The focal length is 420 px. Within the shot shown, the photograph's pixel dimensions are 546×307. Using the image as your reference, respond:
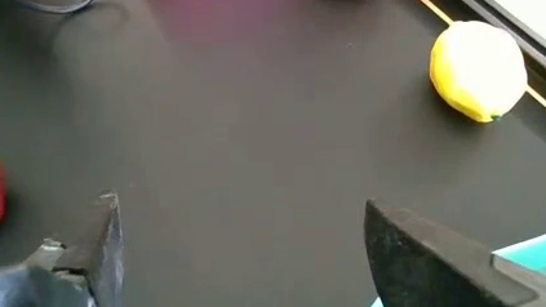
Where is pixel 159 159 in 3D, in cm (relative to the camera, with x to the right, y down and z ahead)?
(-7.7, 0.4, 28.0)

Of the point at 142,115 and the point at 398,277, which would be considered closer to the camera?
the point at 398,277

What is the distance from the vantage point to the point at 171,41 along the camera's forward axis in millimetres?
337

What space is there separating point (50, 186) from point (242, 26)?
19.2 cm

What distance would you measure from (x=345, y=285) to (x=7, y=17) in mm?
366

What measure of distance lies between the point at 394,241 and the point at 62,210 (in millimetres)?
236

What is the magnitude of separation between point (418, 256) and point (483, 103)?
0.724 feet

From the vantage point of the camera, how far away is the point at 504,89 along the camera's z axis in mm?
269

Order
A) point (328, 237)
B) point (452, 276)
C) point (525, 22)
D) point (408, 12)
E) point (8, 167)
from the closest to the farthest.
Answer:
1. point (452, 276)
2. point (328, 237)
3. point (8, 167)
4. point (525, 22)
5. point (408, 12)

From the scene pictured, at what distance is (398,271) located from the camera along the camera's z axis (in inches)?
3.50

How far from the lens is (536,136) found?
28.5 cm

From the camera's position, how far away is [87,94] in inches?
12.24

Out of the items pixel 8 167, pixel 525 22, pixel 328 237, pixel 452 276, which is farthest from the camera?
pixel 525 22

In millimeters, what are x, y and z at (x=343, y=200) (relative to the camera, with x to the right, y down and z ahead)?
(42, 29, 264)

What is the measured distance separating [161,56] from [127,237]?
0.152 m

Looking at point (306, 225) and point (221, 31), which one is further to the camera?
point (221, 31)

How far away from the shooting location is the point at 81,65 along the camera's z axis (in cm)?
32.7

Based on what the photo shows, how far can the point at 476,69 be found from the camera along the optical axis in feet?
0.886

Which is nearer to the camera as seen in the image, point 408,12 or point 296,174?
point 296,174

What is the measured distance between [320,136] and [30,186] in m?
0.199

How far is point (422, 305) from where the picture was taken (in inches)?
3.19

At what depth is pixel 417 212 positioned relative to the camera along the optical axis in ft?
0.848

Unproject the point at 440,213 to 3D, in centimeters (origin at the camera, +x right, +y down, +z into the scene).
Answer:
(9.8, 3.5, 25.9)
